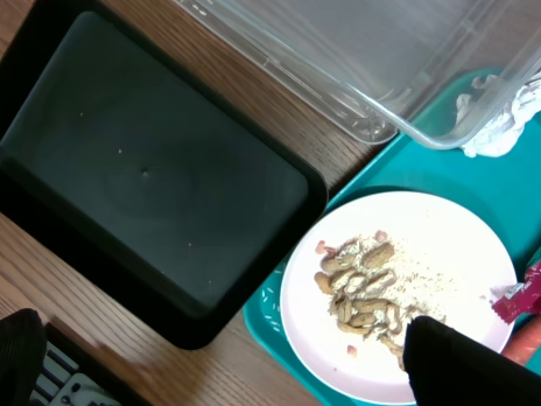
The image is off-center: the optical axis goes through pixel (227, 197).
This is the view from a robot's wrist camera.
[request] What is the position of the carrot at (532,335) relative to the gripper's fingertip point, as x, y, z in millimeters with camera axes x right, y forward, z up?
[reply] [251, 211, -79]
